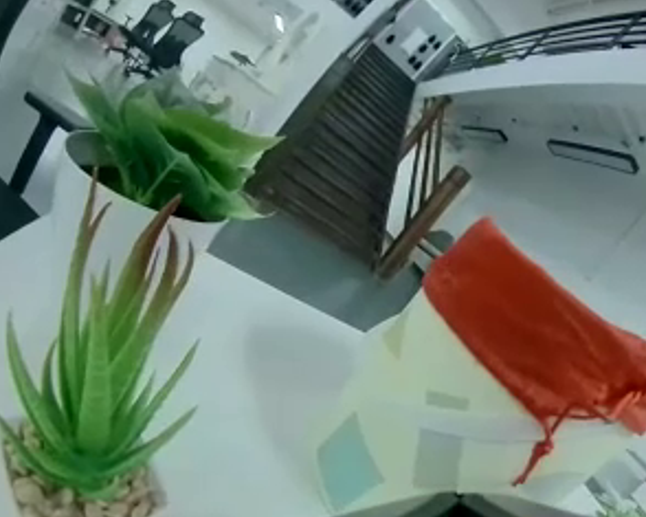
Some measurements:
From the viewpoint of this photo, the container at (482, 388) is 0.127 metres away.
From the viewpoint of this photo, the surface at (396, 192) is 3.812 metres away.
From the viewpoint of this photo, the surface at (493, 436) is 0.118 metres away.
